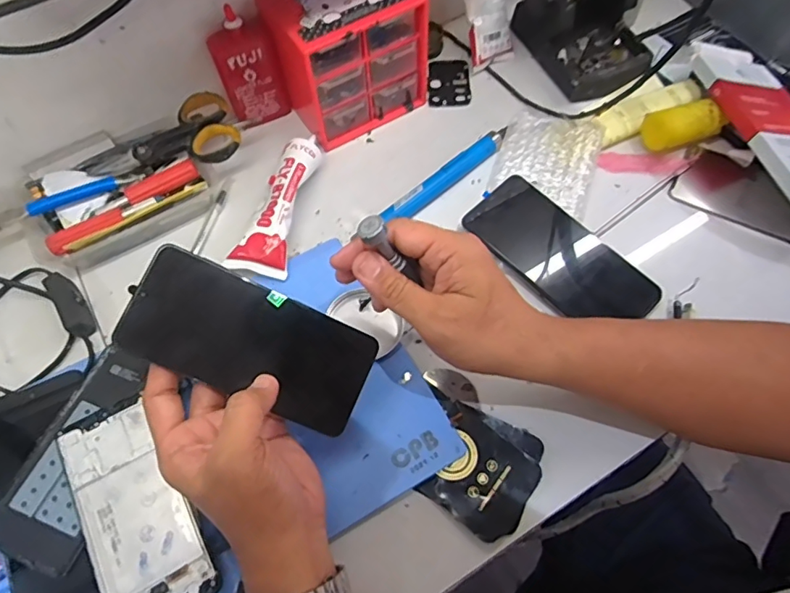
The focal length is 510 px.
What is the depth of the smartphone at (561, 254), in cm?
44.3
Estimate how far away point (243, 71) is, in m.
0.479
